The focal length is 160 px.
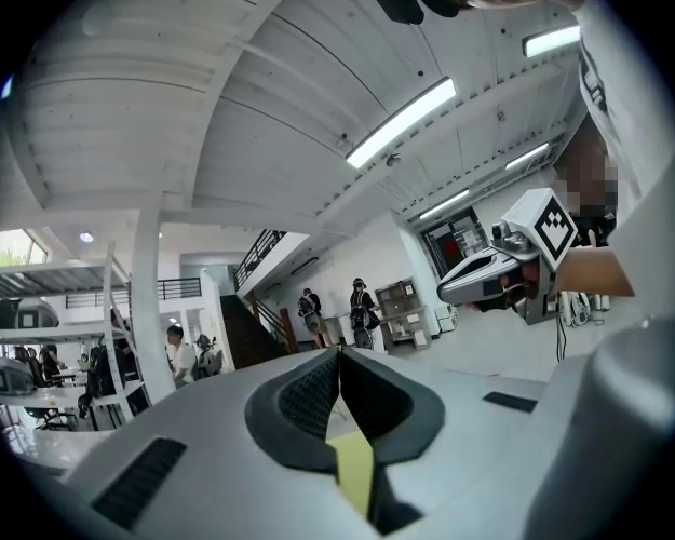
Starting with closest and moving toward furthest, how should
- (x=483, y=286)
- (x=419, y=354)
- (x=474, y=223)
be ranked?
(x=483, y=286) → (x=419, y=354) → (x=474, y=223)

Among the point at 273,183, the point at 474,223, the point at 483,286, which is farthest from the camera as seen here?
the point at 474,223

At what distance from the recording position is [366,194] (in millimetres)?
2673

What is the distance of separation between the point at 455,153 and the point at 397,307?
3.091 m

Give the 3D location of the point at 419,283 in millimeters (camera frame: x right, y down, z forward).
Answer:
(1605, 267, 2980)

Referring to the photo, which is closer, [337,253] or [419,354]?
[419,354]

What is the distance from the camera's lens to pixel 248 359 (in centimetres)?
314.3

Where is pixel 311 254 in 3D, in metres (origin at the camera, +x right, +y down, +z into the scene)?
(-0.721, -0.437, 4.465)

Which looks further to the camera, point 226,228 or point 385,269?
point 226,228

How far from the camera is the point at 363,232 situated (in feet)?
12.069

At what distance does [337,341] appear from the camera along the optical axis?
154.58 inches

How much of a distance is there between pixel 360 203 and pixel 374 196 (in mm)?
294

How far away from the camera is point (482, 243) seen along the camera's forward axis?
3.914 metres

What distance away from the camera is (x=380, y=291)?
11.315 feet

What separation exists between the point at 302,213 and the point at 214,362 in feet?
8.996

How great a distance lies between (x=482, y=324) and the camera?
7.578 ft

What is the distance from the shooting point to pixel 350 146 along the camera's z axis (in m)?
1.601

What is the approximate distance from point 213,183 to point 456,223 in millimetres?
5949

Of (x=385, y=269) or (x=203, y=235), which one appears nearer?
(x=385, y=269)

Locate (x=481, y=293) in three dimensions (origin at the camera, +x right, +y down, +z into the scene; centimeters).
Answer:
(17.8, 2.9, 16.2)

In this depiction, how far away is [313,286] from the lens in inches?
183.61

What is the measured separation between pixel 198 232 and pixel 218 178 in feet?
18.689

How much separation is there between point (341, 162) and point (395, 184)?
49.12 inches
